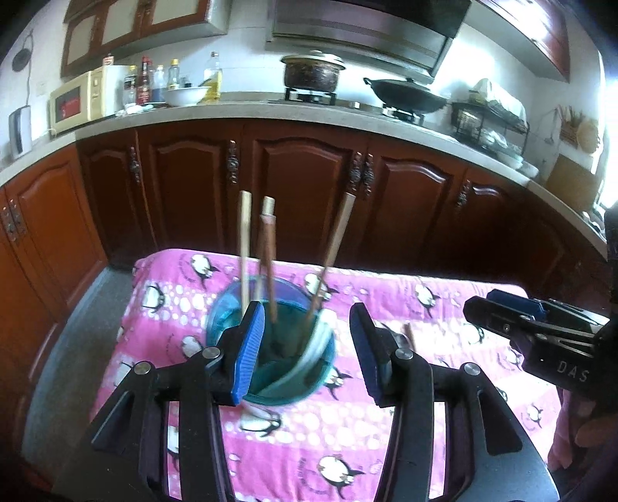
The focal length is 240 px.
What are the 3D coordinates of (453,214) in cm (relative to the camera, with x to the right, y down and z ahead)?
(58.6, -15.1, 80.4)

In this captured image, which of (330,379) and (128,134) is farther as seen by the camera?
(128,134)

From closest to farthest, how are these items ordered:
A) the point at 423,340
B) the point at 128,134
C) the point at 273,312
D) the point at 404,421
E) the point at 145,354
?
the point at 404,421 < the point at 273,312 < the point at 145,354 < the point at 423,340 < the point at 128,134

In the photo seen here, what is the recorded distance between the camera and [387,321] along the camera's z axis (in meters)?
0.367

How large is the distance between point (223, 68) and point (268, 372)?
1.333 meters

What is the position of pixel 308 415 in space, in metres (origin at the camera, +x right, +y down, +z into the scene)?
(0.004, 0.202, 0.245)

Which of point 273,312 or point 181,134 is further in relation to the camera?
point 181,134

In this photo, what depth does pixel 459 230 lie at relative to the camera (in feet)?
2.778

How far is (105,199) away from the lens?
74.6cm

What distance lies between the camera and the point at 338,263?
3.124 ft

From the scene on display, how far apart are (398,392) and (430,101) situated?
3.328 ft

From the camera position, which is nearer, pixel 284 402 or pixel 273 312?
pixel 284 402

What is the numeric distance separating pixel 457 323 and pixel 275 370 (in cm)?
34.7

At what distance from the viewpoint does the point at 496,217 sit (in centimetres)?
79.9

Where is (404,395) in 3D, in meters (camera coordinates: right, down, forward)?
(0.031, 0.045, 0.060)

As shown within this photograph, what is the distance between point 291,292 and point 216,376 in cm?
17.1

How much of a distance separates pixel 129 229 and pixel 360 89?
1.295 m

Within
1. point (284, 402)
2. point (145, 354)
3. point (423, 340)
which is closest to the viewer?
point (284, 402)

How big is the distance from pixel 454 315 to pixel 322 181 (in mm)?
562

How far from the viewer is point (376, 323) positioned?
36.5 centimetres

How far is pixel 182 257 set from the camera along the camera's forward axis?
0.372 meters

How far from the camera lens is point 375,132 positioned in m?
0.630

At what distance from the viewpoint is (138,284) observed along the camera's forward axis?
352mm
